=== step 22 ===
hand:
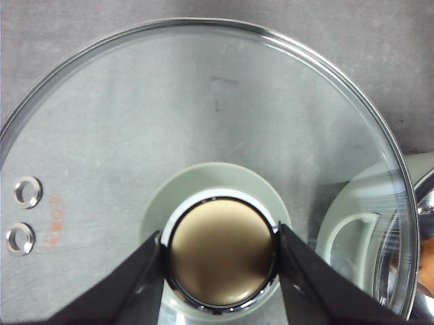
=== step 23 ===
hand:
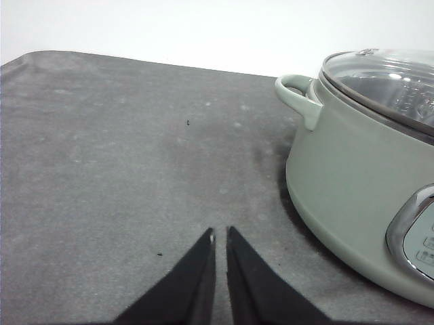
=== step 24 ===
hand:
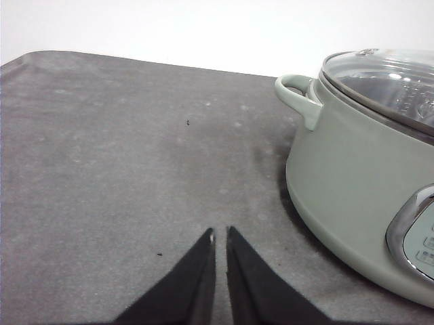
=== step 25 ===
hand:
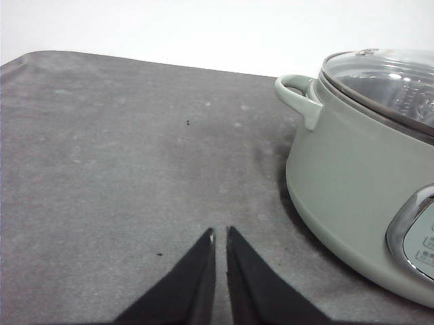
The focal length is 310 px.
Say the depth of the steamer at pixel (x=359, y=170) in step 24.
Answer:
0.219 m
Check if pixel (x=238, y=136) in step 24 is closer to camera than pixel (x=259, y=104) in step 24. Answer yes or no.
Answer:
yes
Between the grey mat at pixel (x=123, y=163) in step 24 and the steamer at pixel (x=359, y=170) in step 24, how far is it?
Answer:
0.257 m
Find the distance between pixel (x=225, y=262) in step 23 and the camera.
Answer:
0.259 m
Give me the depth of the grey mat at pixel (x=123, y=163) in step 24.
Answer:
0.360 m
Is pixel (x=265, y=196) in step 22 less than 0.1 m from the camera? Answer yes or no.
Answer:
no
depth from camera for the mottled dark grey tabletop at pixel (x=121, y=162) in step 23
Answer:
0.361 m
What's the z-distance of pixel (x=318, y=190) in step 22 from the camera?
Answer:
0.382 m
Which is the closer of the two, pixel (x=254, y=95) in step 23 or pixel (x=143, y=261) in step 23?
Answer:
pixel (x=143, y=261) in step 23
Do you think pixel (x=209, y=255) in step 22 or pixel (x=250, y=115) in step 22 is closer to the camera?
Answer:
pixel (x=209, y=255) in step 22
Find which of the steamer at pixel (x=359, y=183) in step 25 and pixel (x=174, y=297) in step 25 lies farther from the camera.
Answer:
the steamer at pixel (x=359, y=183) in step 25
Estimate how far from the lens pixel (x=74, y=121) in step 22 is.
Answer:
0.369 m
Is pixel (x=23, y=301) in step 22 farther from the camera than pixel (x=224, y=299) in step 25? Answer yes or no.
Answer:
yes
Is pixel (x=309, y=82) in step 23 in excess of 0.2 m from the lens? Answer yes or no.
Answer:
yes
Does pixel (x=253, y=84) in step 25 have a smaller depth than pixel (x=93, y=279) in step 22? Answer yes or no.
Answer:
no
